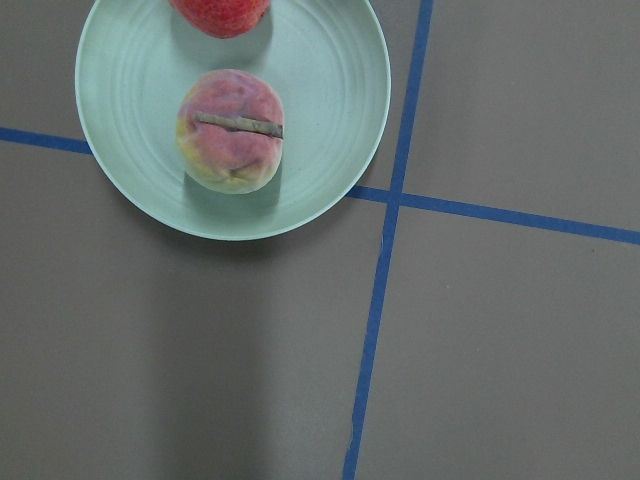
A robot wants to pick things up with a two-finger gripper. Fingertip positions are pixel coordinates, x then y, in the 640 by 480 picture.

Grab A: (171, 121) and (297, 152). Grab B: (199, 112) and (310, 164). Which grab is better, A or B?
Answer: A

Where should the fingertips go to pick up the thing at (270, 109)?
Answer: [[185, 178], [283, 94]]

